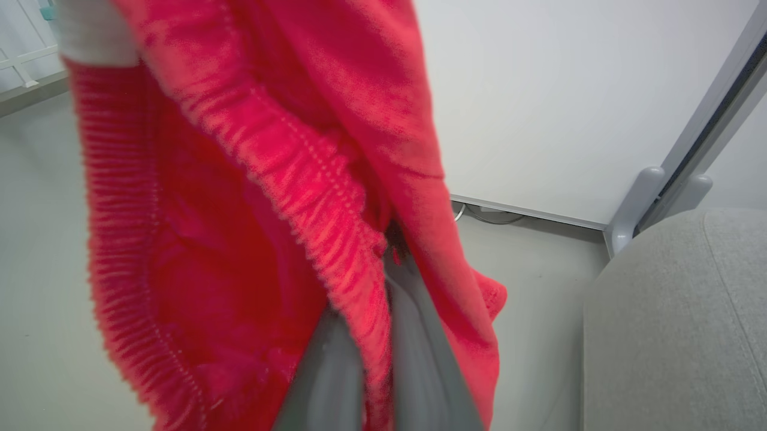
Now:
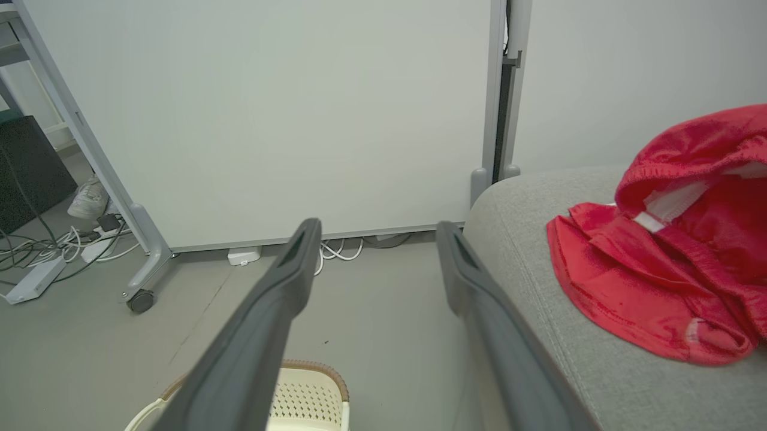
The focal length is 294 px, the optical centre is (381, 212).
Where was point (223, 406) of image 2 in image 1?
on the gripper
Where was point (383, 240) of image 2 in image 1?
[486, 212]
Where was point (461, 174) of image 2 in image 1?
[626, 171]
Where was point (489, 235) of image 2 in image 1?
[693, 291]
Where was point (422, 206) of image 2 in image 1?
[555, 191]
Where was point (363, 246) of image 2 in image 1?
[463, 213]
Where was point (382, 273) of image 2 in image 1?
[480, 250]
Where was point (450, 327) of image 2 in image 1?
[546, 341]
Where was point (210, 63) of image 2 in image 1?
out of view
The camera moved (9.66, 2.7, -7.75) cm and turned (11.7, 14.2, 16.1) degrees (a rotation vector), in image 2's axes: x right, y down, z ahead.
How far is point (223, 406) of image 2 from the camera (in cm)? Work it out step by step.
In image 1: it moves with the camera, so can't triangulate
Depth: about 5.1 cm
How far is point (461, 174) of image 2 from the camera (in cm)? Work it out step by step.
In image 1: (626, 171)
Lens distortion: too large to triangulate
Depth: about 74.1 cm
